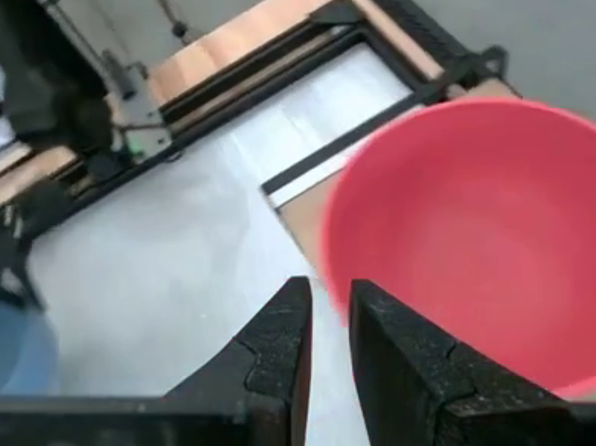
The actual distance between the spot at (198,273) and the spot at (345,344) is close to 7.6 inches.
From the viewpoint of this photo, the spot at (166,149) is 25.7 inches away.
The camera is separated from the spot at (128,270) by 23.7 inches.
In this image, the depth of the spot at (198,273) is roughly 22.6 inches.
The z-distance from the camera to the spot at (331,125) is 24.7 inches.
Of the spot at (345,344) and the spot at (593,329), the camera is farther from the spot at (345,344).
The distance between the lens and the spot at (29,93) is 19.7 inches.
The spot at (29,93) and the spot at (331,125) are 13.7 inches apart.
